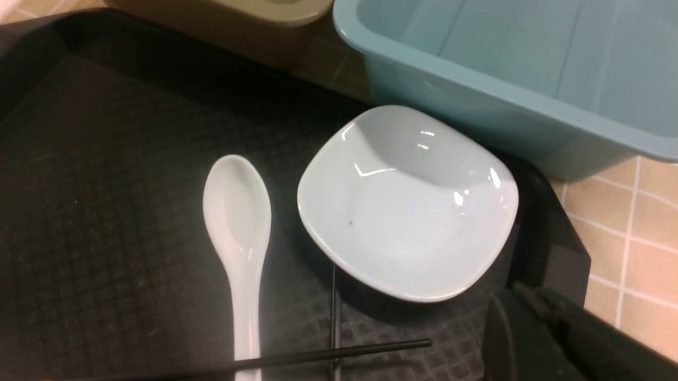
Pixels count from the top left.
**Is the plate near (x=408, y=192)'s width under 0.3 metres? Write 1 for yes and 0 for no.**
1

